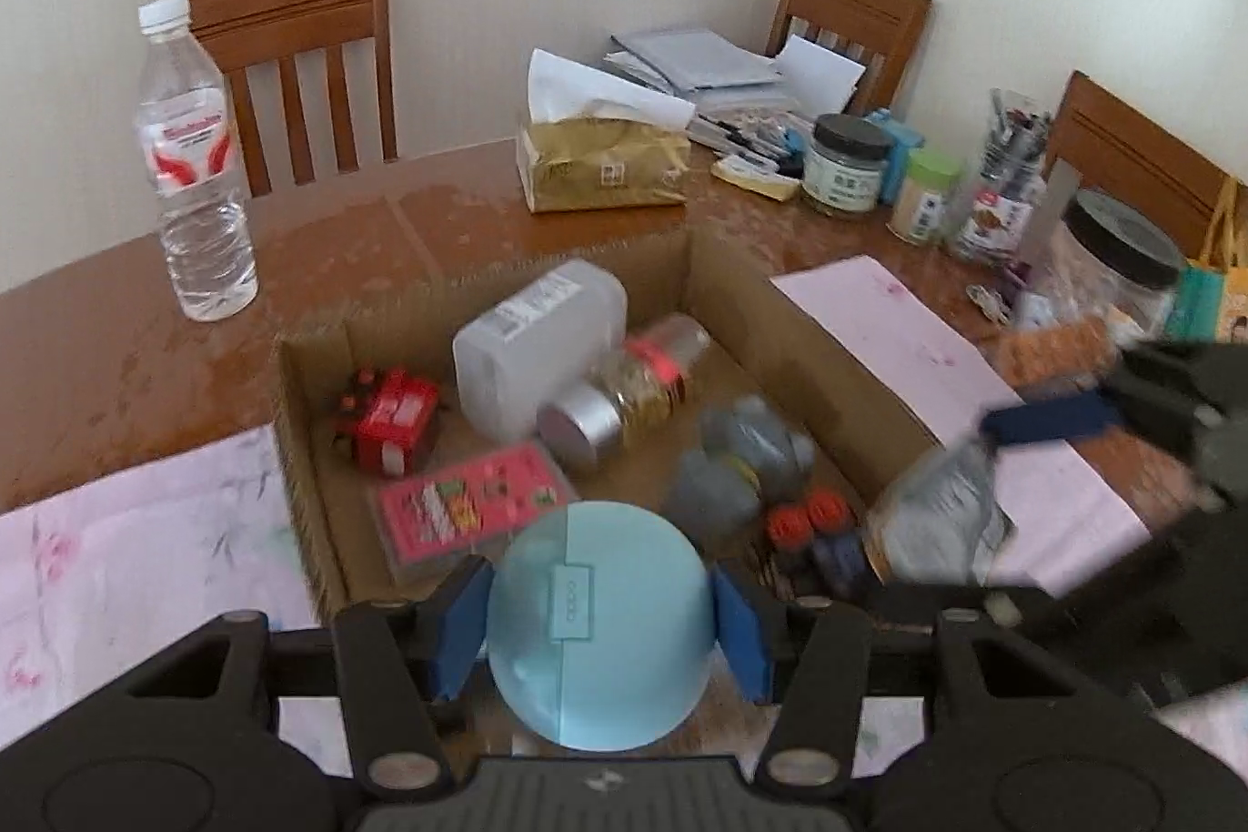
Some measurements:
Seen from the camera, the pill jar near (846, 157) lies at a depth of 52 cm.
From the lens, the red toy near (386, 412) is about 30 cm away.
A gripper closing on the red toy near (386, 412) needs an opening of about 5 cm.
